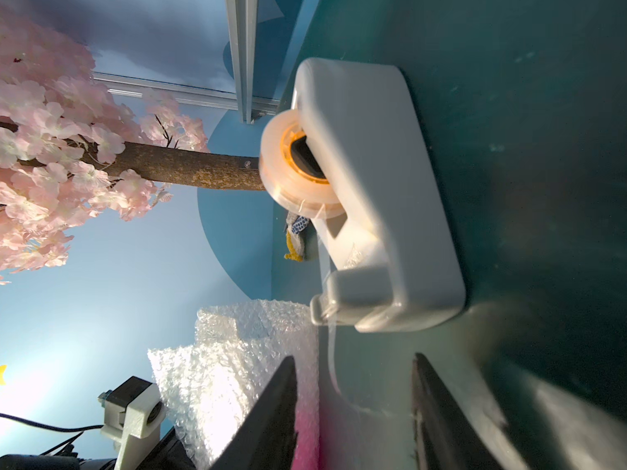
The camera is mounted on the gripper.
Which one is deeper in the image, the spot at (74, 286) or the white tape dispenser seen at (378, 189)? Answer in a sentence.
Between the spot at (74, 286) and the white tape dispenser seen at (378, 189), the one that lies farther from the camera is the spot at (74, 286).

Of the spot at (551, 456) and the spot at (480, 240), which has the smaller depth? Answer in a sentence.
In the comparison between the spot at (551, 456) and the spot at (480, 240), the closer to the camera is the spot at (551, 456).

Guess how far the spot at (504, 114) is from the lens. A rough figure will do. Answer in a sentence.
Relative to the camera, the spot at (504, 114) sits at a depth of 77 millimeters.

I'd like the distance from the camera to the spot at (380, 195). A rough figure will do. Answer in a sentence.
The estimated depth of the spot at (380, 195) from the camera is 96 millimeters.

